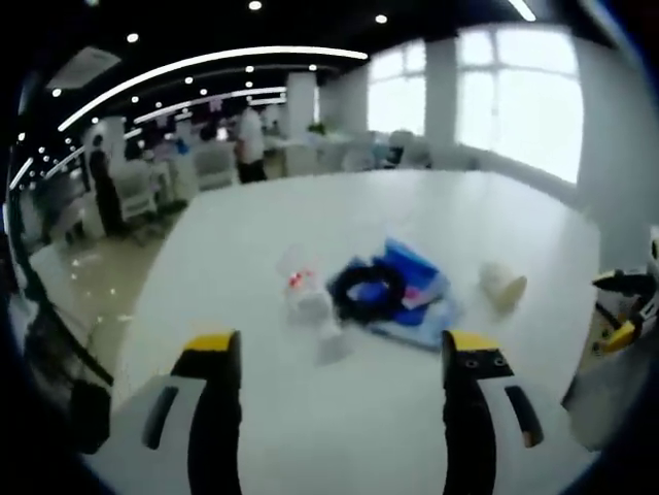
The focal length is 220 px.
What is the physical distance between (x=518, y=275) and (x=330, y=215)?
49.8cm

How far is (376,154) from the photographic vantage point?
107.40 inches

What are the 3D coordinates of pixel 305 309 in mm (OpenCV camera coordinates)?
(-44, 92, 286)

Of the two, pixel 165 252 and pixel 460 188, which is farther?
pixel 460 188

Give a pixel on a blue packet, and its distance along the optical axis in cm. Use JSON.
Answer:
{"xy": [412, 284], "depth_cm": 32.5}

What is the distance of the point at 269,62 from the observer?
360.1cm

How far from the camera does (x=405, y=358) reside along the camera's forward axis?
24.1 centimetres

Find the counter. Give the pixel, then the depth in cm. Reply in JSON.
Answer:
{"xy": [494, 248], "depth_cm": 47.0}

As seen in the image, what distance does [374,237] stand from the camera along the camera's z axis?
51.0 centimetres

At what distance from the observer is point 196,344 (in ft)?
0.279

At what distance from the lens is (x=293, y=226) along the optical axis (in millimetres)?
560

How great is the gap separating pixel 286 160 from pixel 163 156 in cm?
200.7

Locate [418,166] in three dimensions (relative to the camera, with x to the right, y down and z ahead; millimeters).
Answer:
(875, -819, 2165)

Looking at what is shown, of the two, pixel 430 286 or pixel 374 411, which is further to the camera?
pixel 430 286

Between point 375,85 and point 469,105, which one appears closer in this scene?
point 469,105

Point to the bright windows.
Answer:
[520,94]

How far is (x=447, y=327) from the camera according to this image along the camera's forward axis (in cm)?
26.0

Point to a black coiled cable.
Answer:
[360, 289]

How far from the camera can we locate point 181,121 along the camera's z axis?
2.465 metres

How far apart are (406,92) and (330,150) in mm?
2722

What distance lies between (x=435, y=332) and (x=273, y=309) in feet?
0.781
